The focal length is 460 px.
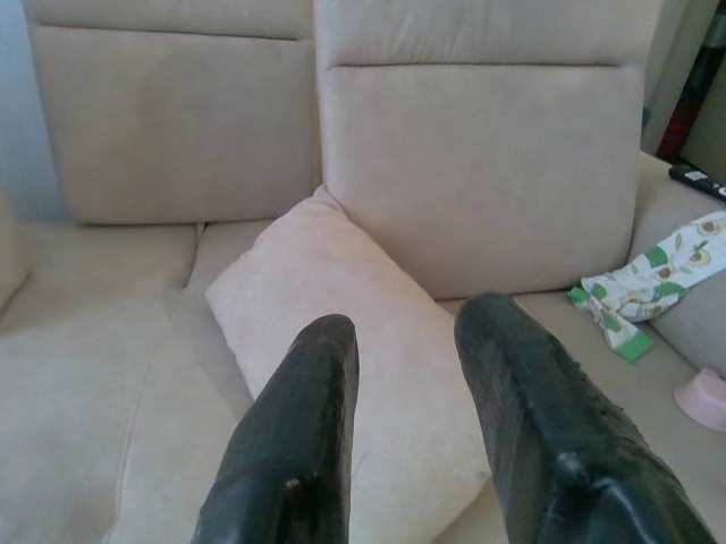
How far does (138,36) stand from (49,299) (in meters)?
0.521

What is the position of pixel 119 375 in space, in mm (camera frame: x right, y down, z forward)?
(-348, 145, 653)

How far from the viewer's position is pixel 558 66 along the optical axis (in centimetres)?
78.1

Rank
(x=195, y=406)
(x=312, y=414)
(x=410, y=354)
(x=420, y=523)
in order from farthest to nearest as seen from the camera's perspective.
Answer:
(x=195, y=406) → (x=410, y=354) → (x=420, y=523) → (x=312, y=414)

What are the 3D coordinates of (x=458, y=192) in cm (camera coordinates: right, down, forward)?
(15.7, -13.7, 78.0)

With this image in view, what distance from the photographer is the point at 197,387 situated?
64.2cm

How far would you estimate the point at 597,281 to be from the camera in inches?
32.80

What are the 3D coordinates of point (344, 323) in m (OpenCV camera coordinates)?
(-0.004, 0.010, 0.094)

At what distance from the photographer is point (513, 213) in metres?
0.807

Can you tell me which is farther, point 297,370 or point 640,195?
point 640,195

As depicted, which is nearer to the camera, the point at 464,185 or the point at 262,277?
the point at 262,277

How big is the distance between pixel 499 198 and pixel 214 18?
64.8cm

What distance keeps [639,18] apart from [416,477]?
827 mm

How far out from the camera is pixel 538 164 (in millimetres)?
798

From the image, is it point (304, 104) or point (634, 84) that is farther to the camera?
point (304, 104)

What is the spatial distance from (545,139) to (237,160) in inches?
24.28

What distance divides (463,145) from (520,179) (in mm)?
121

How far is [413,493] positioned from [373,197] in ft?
1.506

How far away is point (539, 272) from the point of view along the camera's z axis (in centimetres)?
84.2

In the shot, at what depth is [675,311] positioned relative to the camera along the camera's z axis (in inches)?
30.63

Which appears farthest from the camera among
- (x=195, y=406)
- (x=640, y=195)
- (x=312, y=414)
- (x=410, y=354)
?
(x=640, y=195)

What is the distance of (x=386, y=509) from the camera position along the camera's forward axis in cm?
43.8

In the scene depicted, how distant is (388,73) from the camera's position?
717 millimetres
